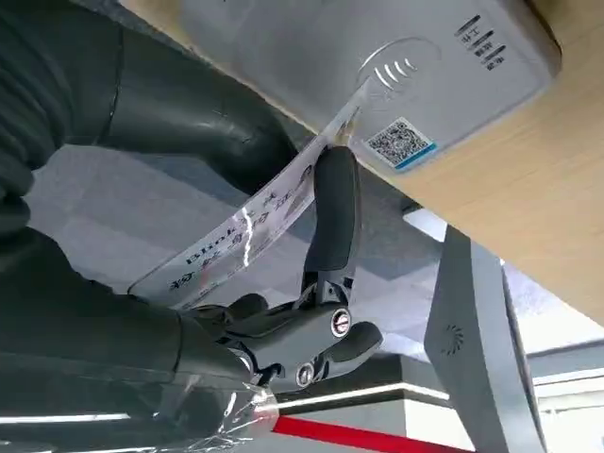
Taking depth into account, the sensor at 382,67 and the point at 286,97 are 3.9 centimeters apart.
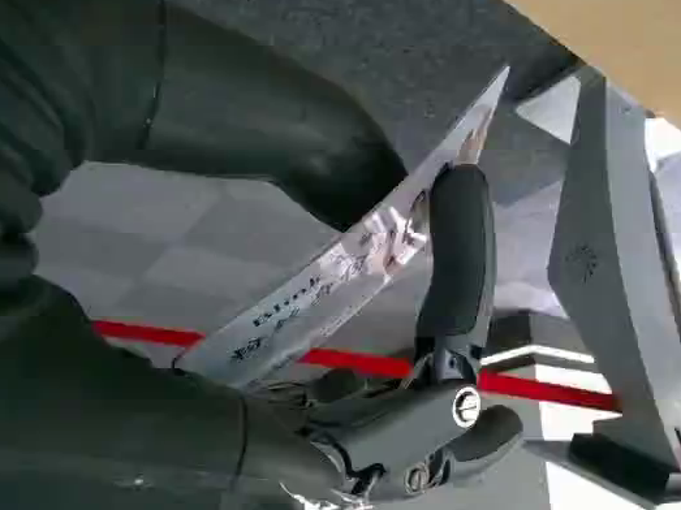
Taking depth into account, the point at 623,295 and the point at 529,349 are 211.4 centimeters apart.
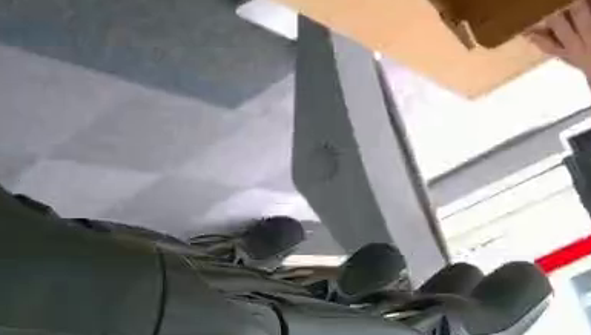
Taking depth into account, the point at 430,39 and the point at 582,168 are 323.0 centimeters apart.
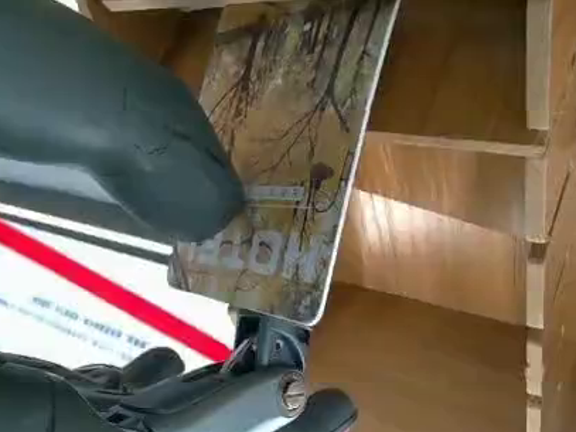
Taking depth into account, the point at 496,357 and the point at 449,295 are 2.8 centimeters apart.
